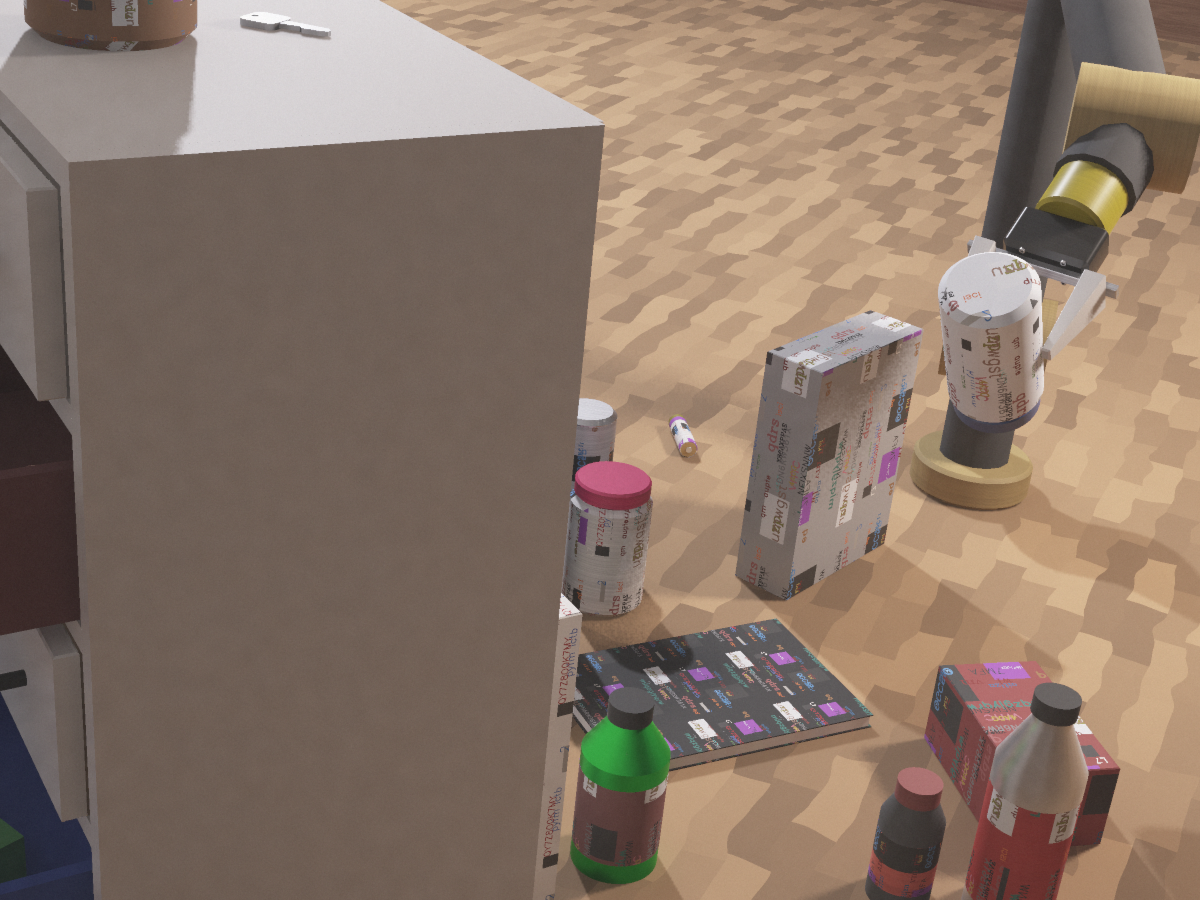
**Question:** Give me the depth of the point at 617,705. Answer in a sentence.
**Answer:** The point at 617,705 appears at a camera distance of 112 cm.

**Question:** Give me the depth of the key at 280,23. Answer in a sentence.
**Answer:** The key at 280,23 appears at a camera distance of 88 cm.

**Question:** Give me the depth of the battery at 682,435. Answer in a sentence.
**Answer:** The battery at 682,435 appears at a camera distance of 176 cm.

